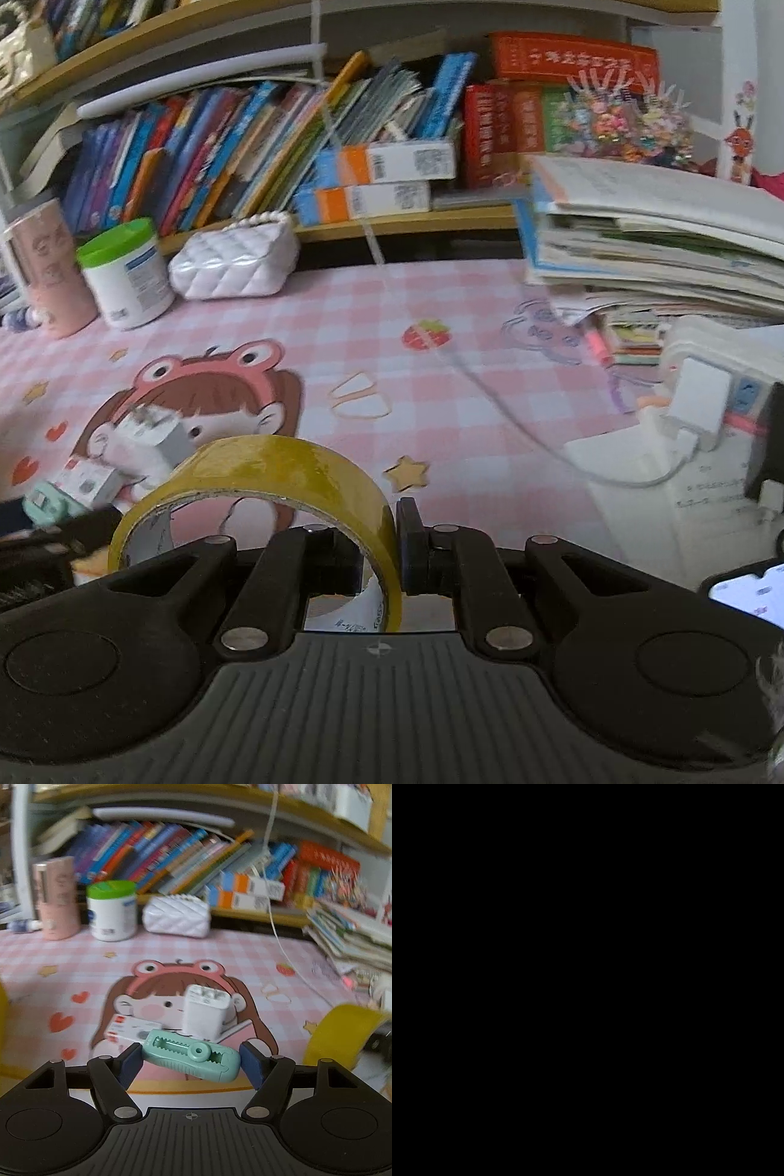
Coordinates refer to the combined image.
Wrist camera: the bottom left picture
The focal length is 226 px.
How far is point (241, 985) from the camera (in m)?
0.33
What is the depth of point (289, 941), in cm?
48.4
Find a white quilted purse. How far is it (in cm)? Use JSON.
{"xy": [177, 917], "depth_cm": 39.0}
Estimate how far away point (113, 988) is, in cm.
29.5
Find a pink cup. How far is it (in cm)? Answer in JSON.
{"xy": [56, 898], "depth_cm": 33.7}
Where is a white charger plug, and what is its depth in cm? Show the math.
Location: (206, 1013)
Opposite edges: (183, 1006), (225, 1018)
Apparent span = √((225 - 183)² + (1018 - 1006)²) = 44 px
Physical span ≈ 4.3 cm
Distance from the camera = focal length × physical span / apparent span = 226 × 4.3 / 44 = 22.1 cm
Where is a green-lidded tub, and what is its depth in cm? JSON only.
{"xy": [112, 911], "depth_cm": 35.2}
